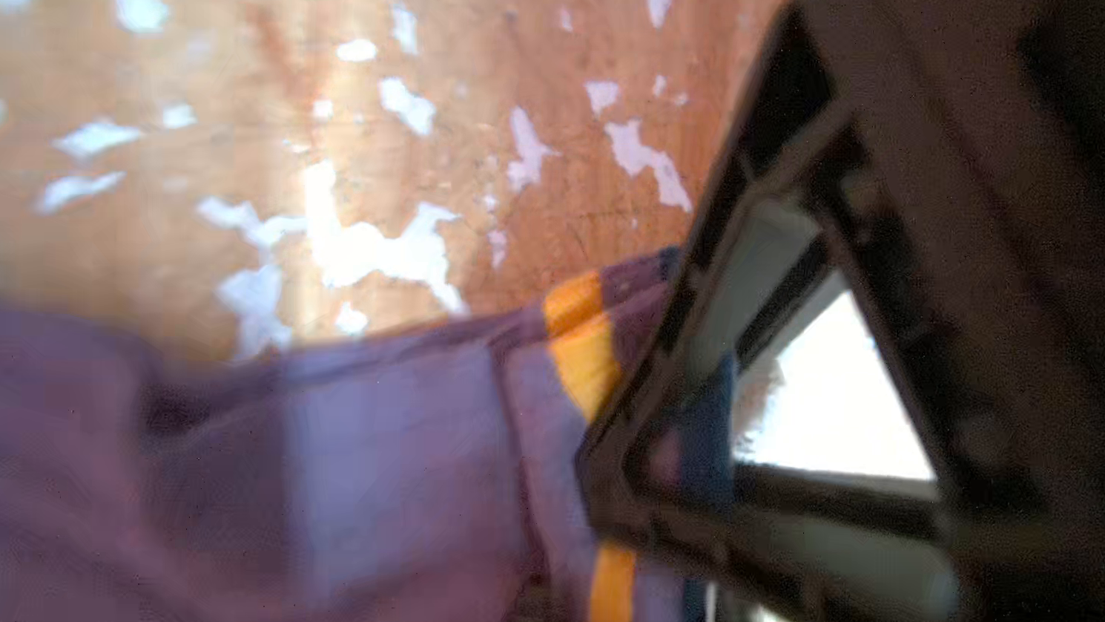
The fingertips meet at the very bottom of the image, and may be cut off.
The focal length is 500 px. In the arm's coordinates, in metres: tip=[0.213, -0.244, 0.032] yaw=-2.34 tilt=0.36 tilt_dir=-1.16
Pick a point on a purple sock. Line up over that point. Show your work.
Purple sock: pixel (364, 462)
Spot straight below the gripper: (622, 602)
Offset right in the picture: about -0.049 m
Offset up in the picture: about 0.023 m
Picture right, in the arm's axes = (cos(yaw), sin(yaw)) = (cos(-2.34), sin(-2.34)) = (-0.696, -0.718)
Picture up, in the arm's axes = (-sin(yaw), cos(yaw)) = (0.718, -0.696)
Move = offset right * picture right + offset up * picture up = -0.049 * (-0.696, -0.718) + 0.023 * (0.718, -0.696) = (0.051, 0.019) m
Target = tip + move = (0.213, -0.244) + (0.051, 0.019) = (0.264, -0.225) m
Length of the move = sqrt(0.051^2 + 0.019^2) = 0.054 m
Lined up before the move (within 0.02 m)? 0.054 >= 0.02, so no
